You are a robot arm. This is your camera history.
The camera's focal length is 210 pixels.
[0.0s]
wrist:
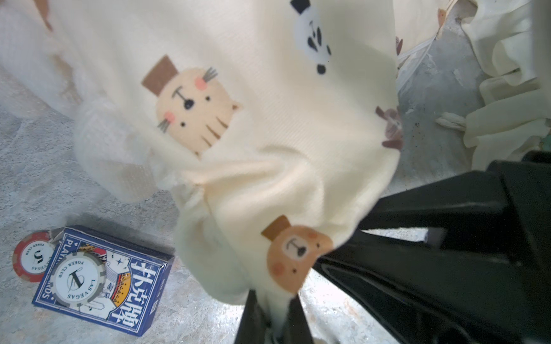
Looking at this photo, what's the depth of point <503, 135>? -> 23.3 centimeters
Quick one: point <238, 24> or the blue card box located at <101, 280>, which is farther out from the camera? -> the blue card box located at <101, 280>
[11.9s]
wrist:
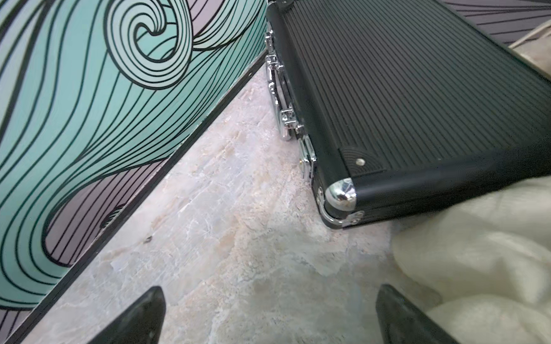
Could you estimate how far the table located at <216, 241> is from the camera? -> 19.2 centimeters
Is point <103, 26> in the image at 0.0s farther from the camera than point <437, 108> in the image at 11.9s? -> no
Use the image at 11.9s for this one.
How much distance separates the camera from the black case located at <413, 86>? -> 18.0 centimeters
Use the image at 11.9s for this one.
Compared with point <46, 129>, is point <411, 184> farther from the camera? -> no
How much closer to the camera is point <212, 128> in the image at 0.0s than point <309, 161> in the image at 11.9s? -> 7.9 centimeters
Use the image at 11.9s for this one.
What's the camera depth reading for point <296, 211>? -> 19.8 centimeters
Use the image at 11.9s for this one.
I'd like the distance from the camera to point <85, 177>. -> 22.1 centimeters
